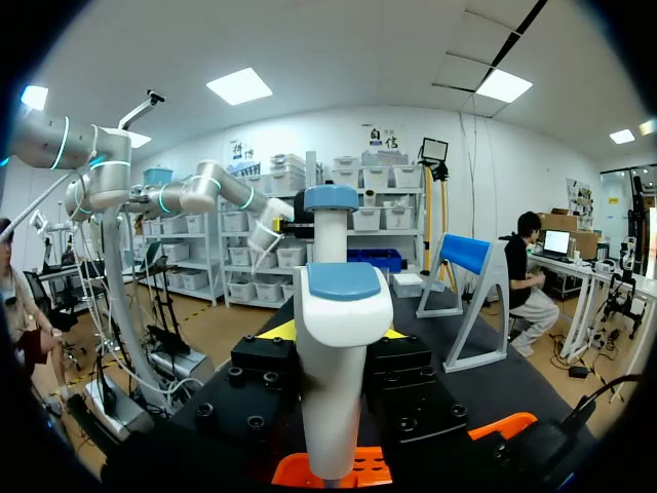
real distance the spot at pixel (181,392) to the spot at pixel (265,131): 10.3ft
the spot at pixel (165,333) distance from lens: 2.9ft
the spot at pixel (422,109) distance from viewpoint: 7.9ft
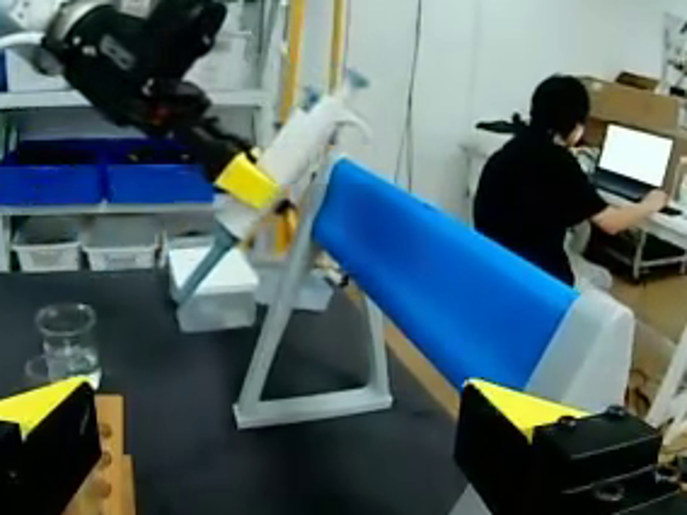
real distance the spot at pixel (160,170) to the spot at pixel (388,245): 5.3ft
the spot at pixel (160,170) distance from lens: 5.7ft
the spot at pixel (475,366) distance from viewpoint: 0.7ft
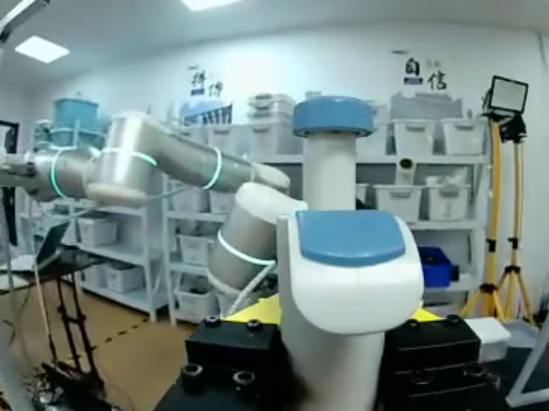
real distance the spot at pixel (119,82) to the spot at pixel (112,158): 11.3ft
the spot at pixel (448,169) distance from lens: 6.4ft
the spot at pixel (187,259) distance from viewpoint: 8.2ft
